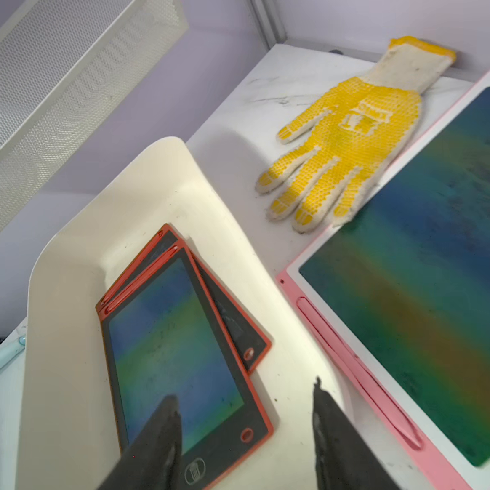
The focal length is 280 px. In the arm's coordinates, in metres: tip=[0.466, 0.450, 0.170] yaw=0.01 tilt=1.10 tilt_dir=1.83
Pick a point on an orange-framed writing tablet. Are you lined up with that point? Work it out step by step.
Orange-framed writing tablet: at (171, 350)
Spot straight below the gripper: (331, 430)
Gap right in the picture ~ -0.148 m
Gap up in the picture ~ 0.066 m
Picture right, in the arm's axes = (cos(yaw), sin(yaw)) = (cos(0.01), sin(0.01)) = (1.000, 0.010)
Picture up, in the arm's axes = (-sin(yaw), cos(yaw)) = (-0.010, 1.000)
Move = gap right * picture right + gap up * picture up = -0.148 * (1.000, 0.010) + 0.066 * (-0.010, 1.000) = (-0.149, 0.065) m
Target = tip + move = (0.466, 0.450) + (-0.149, 0.065) = (0.317, 0.515) m
Distance to move = sqrt((-0.149)**2 + 0.065**2) = 0.163 m
Lined up (within 0.02 m)? 0.163 >= 0.02, so no
